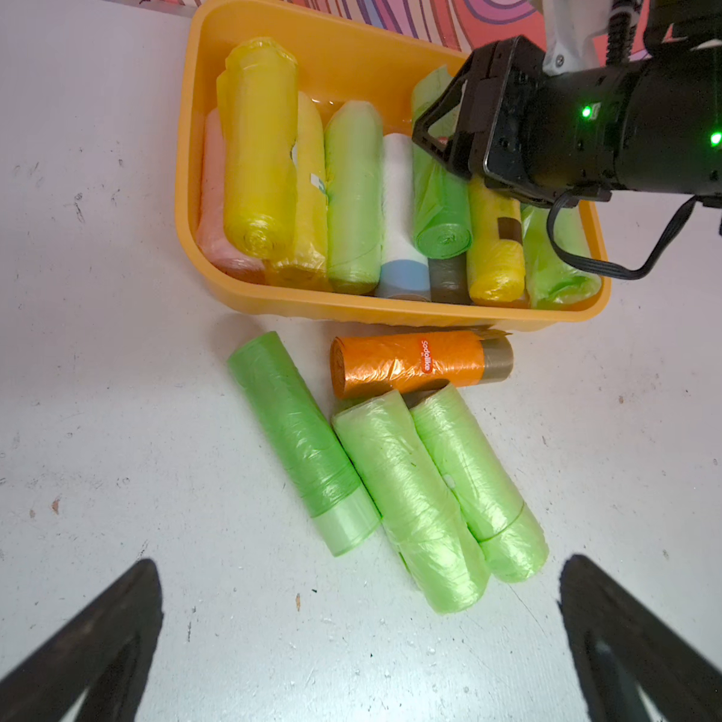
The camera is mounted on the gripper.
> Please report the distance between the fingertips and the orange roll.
215 mm
